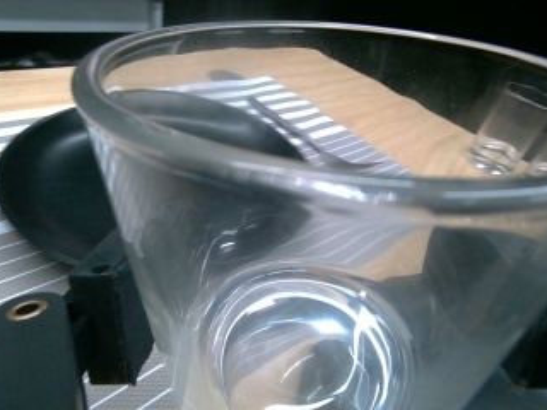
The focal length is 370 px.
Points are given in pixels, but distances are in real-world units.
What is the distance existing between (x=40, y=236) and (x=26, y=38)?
2.03m

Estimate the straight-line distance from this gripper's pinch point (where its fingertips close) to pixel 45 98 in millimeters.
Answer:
348

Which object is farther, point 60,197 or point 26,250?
point 60,197

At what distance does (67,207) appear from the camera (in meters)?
0.23

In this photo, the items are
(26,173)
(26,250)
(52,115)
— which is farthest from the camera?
(52,115)

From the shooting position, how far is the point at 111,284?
67mm

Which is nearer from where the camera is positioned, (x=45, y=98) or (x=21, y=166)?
(x=21, y=166)

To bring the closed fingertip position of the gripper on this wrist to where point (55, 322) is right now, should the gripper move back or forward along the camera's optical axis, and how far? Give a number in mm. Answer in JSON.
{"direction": "back", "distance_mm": 52}

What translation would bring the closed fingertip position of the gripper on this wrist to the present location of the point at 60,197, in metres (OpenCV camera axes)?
(-0.148, -0.013, 0.126)

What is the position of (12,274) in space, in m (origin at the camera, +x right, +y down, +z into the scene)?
(-0.143, 0.038, 0.202)

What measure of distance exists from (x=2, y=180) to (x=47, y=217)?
36mm

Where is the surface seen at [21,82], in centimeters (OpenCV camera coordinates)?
(-25.1, -12.2, 36.6)

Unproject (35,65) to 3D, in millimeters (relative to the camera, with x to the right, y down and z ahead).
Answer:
(-1116, -653, 1721)

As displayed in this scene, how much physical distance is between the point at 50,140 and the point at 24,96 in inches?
4.72

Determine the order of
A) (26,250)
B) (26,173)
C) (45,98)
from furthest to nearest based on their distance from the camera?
(45,98) > (26,173) > (26,250)

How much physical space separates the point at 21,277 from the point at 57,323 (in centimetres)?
17.6

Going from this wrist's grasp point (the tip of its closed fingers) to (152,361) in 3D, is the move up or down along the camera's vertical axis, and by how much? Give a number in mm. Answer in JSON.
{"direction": "down", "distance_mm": 70}

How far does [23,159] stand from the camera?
243 millimetres

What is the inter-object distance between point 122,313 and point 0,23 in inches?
75.39

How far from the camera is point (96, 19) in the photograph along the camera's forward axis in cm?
164.0

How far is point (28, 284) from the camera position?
19.9 centimetres

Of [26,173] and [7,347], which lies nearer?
[7,347]

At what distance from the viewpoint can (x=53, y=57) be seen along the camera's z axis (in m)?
1.83

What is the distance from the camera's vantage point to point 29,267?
0.21m

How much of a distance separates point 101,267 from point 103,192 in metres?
0.20

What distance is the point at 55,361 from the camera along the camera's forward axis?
5.4 centimetres

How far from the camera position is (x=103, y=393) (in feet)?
0.55
